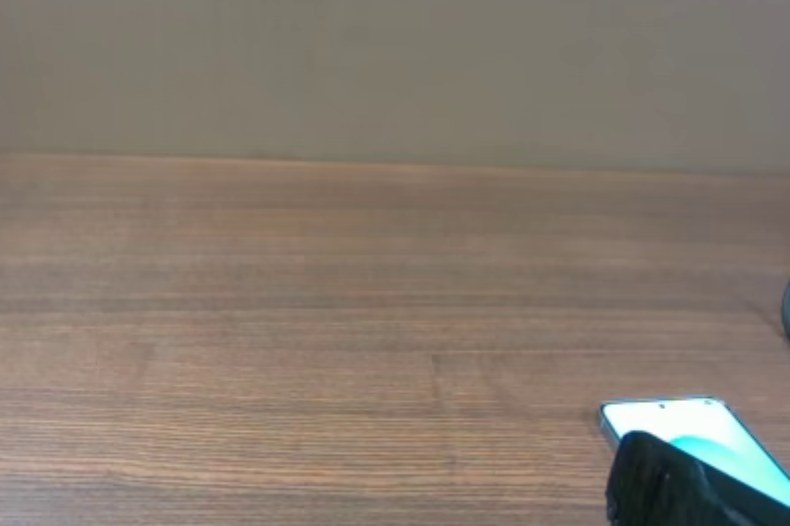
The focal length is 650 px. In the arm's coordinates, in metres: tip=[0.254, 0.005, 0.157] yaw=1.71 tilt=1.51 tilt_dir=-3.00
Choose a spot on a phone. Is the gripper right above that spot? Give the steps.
Phone: at (695, 423)
Where the gripper would land: below the image
Gap right in the image ≈ 0.207 m
Gap up in the image ≈ 0.176 m
Image right, in the arm's axes = (cos(yaw), sin(yaw)) = (cos(1.71), sin(1.71)) = (-0.139, 0.990)
Image up, in the arm's axes = (-sin(yaw), cos(yaw)) = (-0.990, -0.139)
Move = gap right × image right + gap up × image up = 0.207 × (-0.139, 0.990) + 0.176 × (-0.990, -0.139) = (-0.203, 0.180) m
Goal = tip + move = (0.254, 0.005) + (-0.203, 0.180) = (0.051, 0.185) m
Distance to move = √((-0.203)² + 0.180²) = 0.271 m
Lined up (within 0.02 m)? 0.271 ≥ 0.02, so no
